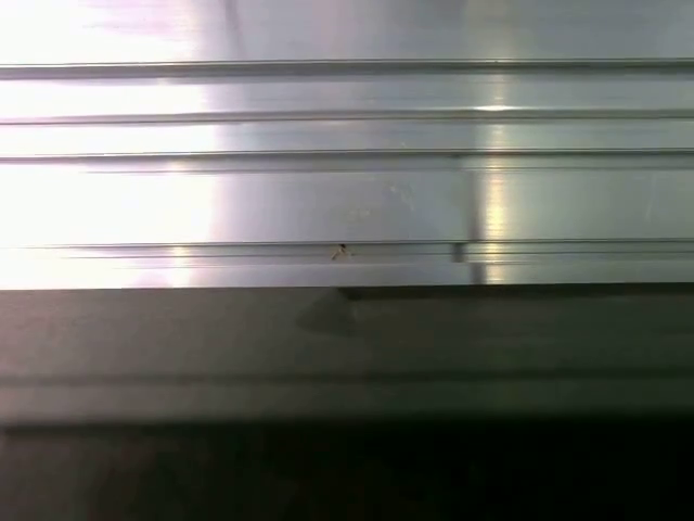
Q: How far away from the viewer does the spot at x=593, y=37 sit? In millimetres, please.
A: Approx. 185 mm.
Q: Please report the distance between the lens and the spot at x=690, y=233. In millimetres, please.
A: Approx. 209 mm.
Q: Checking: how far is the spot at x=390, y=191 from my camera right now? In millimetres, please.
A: Approx. 204 mm.
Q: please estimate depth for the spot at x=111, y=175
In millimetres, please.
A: Approx. 193 mm.
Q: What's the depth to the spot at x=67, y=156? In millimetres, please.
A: Approx. 191 mm.
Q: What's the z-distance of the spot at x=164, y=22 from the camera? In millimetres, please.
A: Approx. 186 mm.
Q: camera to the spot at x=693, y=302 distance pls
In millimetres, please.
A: Approx. 207 mm.
